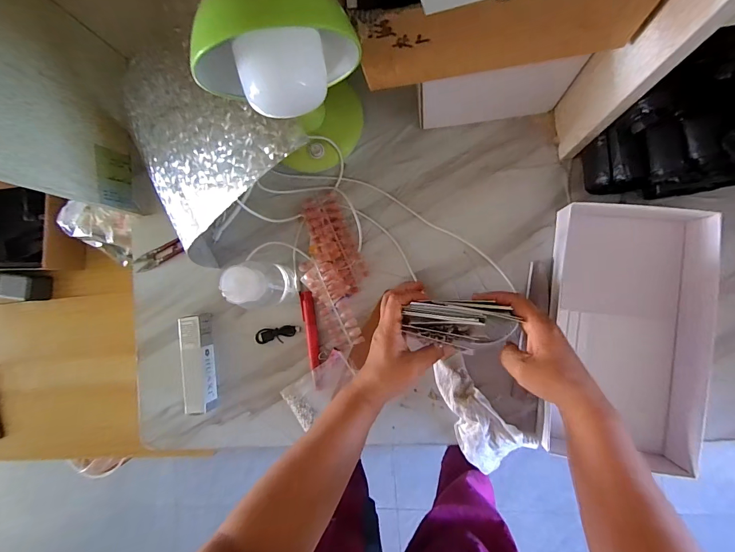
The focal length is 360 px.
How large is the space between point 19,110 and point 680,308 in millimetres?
813

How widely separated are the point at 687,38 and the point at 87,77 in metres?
0.654

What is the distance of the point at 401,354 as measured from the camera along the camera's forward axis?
389 mm

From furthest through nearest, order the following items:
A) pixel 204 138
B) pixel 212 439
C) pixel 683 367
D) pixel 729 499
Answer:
pixel 729 499 → pixel 212 439 → pixel 683 367 → pixel 204 138

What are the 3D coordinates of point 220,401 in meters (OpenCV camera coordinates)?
(-0.221, 0.188, 0.536)

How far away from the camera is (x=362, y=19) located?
0.250 meters

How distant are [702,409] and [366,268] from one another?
16.48 inches

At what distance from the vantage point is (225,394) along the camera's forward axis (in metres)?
0.539

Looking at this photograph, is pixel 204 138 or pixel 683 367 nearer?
pixel 204 138

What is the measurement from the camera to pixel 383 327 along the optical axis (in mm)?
398

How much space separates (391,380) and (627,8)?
0.369m

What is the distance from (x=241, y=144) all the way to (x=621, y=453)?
18.07 inches

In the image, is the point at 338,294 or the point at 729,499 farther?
the point at 729,499

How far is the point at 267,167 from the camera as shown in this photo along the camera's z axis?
1.131 feet

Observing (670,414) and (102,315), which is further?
(102,315)

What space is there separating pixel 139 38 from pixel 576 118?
0.614m

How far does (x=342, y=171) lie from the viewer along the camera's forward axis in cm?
50.9

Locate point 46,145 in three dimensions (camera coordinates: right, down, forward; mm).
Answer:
(-388, -157, 432)

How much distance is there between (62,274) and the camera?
2.785 ft

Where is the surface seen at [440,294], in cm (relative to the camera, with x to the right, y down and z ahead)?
(9.8, 2.5, 48.2)

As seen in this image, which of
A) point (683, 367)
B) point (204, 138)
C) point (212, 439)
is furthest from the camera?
point (212, 439)

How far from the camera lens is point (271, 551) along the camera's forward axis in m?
0.317

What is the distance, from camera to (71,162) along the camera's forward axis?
0.461 meters
